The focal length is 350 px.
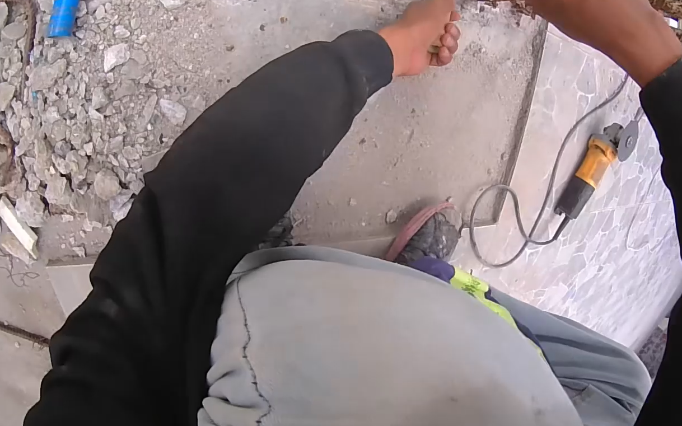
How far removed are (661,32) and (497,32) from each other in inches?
15.58

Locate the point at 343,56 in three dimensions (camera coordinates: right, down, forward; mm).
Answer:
(-1, -137, 284)

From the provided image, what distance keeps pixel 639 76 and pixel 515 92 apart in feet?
1.379

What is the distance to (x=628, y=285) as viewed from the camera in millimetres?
1355

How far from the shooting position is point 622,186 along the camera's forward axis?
0.813 meters

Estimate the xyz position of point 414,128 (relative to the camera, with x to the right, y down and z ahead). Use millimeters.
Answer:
(111, -131, 515)

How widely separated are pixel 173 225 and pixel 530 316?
0.387m

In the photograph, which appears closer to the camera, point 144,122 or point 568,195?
point 144,122

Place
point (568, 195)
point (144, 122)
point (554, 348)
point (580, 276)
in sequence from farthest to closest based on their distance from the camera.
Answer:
point (580, 276) → point (568, 195) → point (144, 122) → point (554, 348)

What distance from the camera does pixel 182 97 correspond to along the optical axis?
14.76 inches

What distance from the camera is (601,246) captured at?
920 mm

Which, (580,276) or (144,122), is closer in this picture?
(144,122)

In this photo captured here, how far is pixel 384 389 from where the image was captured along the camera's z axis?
79 millimetres

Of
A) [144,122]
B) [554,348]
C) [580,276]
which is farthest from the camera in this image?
[580,276]

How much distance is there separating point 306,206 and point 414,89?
237 millimetres

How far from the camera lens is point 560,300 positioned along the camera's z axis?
0.949 metres

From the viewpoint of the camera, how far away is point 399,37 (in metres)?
0.319

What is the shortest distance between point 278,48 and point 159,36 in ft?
0.502

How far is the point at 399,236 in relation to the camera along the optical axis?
1.816ft

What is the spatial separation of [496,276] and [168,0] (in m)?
0.799

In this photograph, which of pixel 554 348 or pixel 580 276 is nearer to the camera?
pixel 554 348

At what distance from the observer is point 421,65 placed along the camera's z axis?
0.369 metres

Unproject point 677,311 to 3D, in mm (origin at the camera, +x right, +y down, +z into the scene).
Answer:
(263, 81, 168)
